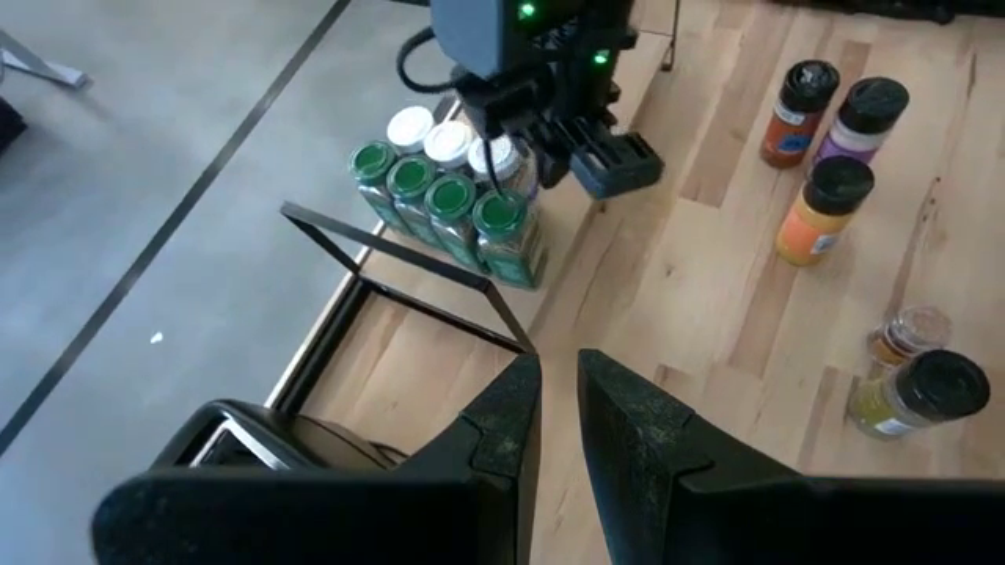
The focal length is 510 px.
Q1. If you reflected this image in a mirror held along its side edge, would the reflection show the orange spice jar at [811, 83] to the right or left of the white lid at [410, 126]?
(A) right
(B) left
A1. B

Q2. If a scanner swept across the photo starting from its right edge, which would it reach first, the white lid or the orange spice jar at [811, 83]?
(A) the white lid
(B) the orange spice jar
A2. B

